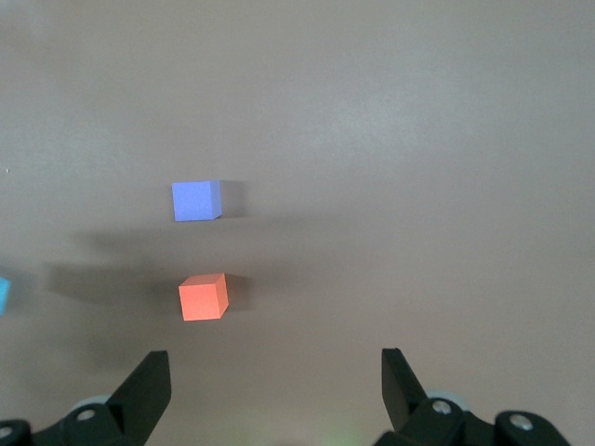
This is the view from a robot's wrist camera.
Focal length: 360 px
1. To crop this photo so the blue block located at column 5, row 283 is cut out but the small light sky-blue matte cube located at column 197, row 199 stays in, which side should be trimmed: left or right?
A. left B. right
A
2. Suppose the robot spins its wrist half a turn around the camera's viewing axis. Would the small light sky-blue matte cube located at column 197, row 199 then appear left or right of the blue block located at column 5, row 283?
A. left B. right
A
